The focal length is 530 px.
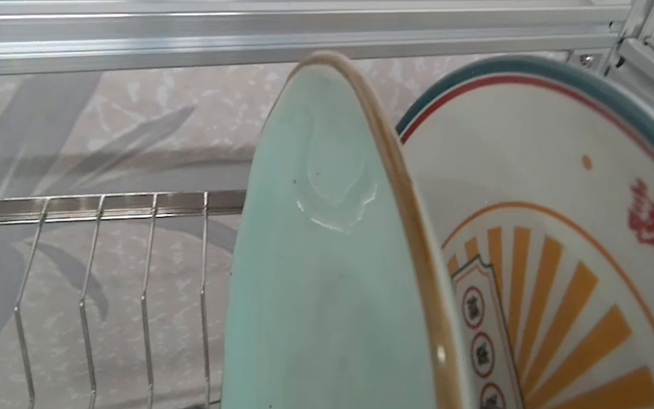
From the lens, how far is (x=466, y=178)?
0.19 meters

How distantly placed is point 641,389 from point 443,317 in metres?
0.07

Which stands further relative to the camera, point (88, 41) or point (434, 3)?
point (434, 3)

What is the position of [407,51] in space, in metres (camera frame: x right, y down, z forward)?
(0.048, -0.086, 0.309)

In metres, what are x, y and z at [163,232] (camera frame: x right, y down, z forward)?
(-0.123, 0.017, 0.409)

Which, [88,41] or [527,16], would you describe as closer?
[88,41]

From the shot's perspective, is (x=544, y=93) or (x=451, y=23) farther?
(x=451, y=23)

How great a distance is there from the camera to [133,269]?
0.42 meters

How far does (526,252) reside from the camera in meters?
0.16

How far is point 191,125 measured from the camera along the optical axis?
35.0cm

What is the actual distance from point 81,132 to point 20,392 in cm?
25.8

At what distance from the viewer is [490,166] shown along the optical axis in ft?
0.57

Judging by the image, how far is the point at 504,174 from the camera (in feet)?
0.55

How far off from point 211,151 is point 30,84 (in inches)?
4.57

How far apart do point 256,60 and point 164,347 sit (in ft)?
0.98

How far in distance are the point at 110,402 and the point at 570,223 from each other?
1.595ft

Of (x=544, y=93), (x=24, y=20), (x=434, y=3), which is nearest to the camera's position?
(x=544, y=93)

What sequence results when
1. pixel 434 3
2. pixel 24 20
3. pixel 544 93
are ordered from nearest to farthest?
pixel 544 93 → pixel 24 20 → pixel 434 3

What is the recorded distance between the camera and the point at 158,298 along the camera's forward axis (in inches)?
17.86

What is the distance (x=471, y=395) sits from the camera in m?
0.08

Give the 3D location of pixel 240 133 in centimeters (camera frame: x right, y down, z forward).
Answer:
(-5.9, -4.7, 36.5)

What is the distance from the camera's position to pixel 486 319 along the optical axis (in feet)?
0.58
